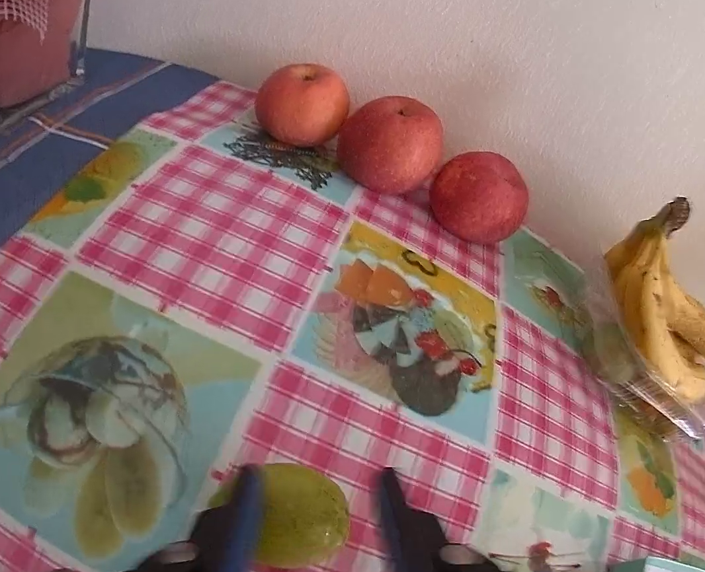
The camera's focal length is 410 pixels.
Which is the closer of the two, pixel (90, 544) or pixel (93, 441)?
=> pixel (90, 544)
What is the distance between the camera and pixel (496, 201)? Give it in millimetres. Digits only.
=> 273
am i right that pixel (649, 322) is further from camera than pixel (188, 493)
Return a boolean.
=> True
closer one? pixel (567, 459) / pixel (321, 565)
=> pixel (321, 565)
